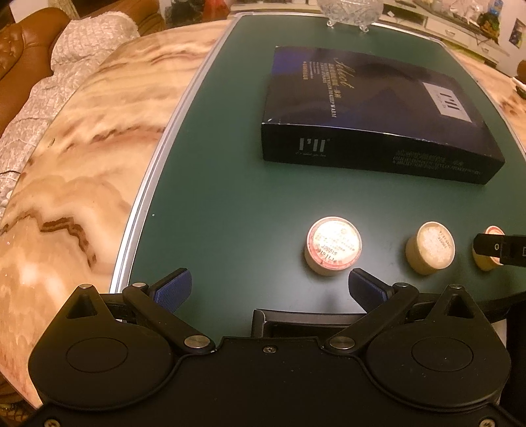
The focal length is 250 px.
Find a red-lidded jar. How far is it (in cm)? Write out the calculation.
Position in the image: (334, 245)
Endpoints: (333, 216), (333, 274)
Size in the image = 274 - 216 = 58 px
Physical size: about 4.1 cm
Depth = focal length * physical size / size in the image = 250 * 4.1 / 58 = 17.7 cm
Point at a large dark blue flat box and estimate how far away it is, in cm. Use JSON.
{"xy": [371, 108], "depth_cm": 19.7}
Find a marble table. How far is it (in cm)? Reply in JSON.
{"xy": [82, 164], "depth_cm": 26.5}
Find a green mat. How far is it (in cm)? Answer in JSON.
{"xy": [229, 204], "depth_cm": 21.0}
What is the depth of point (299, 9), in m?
1.250
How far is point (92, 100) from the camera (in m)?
0.350
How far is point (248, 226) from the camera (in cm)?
20.0
